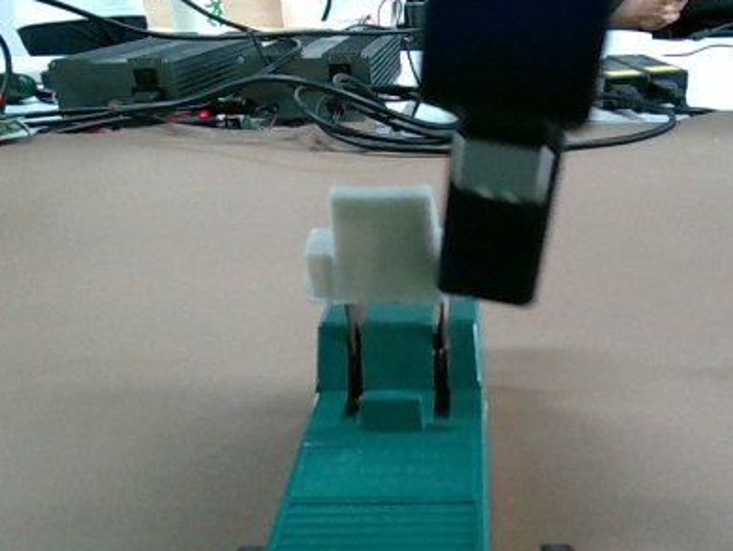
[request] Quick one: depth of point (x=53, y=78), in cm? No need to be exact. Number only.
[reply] 73
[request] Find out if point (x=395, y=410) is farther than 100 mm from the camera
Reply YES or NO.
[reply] YES
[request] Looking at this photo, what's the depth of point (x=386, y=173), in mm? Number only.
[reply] 491
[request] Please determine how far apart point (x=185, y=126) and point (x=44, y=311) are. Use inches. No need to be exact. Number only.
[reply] 15
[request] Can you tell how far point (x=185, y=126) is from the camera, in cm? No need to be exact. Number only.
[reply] 68
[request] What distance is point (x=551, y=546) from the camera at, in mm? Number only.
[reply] 147
